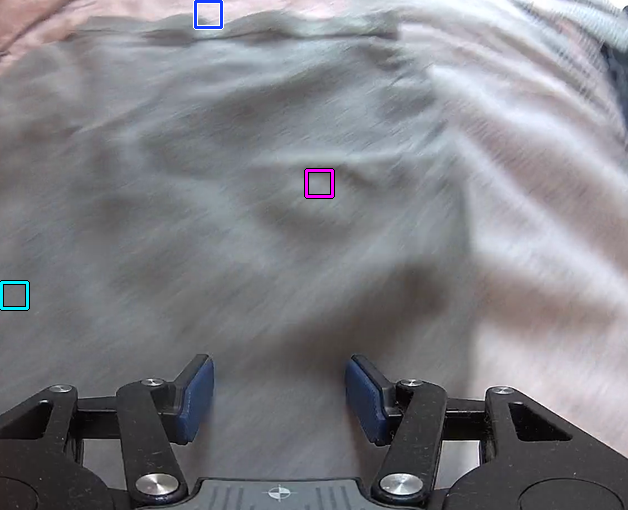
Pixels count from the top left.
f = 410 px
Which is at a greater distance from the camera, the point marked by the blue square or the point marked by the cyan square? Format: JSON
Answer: {"estimate": "point marked by the blue square"}
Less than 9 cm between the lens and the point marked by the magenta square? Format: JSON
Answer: {"estimate": false}
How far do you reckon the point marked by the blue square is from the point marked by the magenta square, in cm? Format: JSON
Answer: {"estimate_cm": 27}
